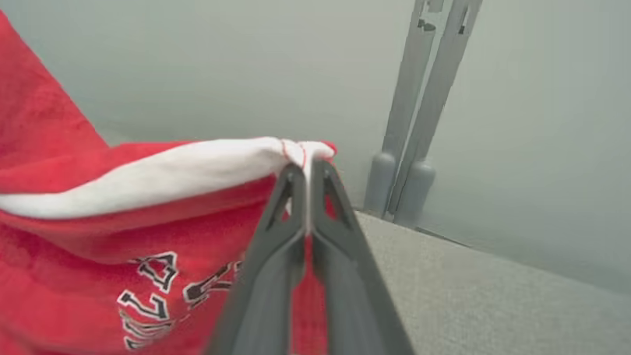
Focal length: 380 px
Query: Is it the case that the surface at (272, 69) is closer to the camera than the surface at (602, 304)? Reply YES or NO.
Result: NO
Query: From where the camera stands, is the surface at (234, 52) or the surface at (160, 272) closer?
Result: The surface at (160, 272), it seems.
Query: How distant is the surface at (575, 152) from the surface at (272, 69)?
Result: Estimated: 19.4 inches.
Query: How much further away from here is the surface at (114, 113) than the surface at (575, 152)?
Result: That's about 8.5 inches.
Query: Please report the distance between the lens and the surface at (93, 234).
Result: Its depth is about 5.9 inches.
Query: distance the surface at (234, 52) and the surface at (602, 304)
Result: 23.3 inches or so.
